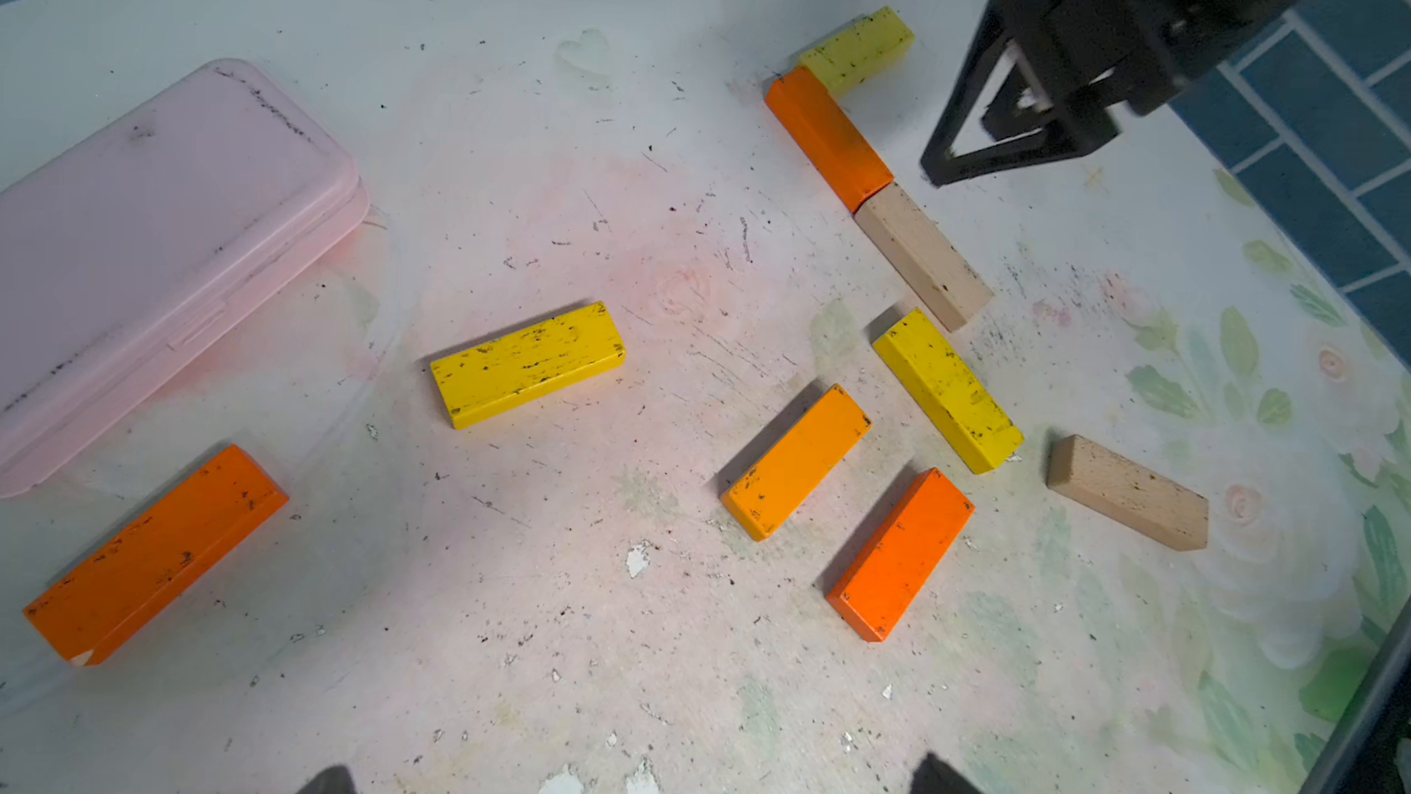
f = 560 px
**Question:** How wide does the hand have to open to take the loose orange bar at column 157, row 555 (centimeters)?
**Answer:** Close to 3.3 centimeters.

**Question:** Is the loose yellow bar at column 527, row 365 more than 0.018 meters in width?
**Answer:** Yes

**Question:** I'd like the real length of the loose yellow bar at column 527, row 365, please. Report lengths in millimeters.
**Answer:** It comes to about 89 millimeters.

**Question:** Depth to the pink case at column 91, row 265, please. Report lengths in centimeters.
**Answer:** It's 22.6 centimeters away.

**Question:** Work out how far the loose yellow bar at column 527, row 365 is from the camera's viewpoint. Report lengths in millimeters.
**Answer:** Around 266 millimeters.

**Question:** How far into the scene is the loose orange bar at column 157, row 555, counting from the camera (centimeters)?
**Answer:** It's about 22.0 centimeters away.

